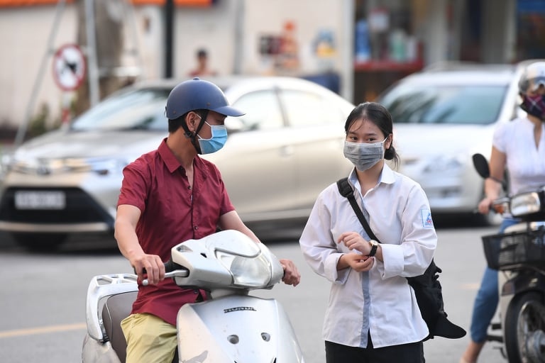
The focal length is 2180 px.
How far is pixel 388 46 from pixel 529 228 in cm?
3730

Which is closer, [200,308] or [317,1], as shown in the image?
[200,308]

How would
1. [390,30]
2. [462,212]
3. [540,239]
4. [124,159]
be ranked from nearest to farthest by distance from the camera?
[540,239]
[124,159]
[462,212]
[390,30]

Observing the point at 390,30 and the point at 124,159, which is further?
the point at 390,30

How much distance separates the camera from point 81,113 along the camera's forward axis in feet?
109

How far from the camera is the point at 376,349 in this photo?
7957 millimetres

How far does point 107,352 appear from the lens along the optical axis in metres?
8.16

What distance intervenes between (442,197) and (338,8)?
21.2 metres

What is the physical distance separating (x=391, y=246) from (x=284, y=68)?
121ft

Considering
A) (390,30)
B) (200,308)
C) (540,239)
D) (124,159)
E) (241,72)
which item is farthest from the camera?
(390,30)

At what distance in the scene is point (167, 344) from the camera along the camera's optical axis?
7.58 metres

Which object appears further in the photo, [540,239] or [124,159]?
[124,159]

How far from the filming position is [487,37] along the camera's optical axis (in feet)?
176

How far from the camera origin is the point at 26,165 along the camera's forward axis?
67.7 ft

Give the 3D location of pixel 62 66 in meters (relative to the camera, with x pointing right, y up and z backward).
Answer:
(-2.68, 1.47, -27.83)

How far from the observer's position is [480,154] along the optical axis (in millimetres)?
11789

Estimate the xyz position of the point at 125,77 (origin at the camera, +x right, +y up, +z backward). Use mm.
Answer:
(-2324, 1641, -34437)

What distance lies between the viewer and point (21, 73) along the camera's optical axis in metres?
48.3

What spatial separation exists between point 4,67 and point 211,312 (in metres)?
42.3

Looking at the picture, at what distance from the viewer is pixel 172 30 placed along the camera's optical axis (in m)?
30.7

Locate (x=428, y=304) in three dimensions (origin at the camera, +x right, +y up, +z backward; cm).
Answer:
(58, -46, -820)

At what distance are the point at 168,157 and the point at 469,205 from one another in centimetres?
1702

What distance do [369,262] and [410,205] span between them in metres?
0.32
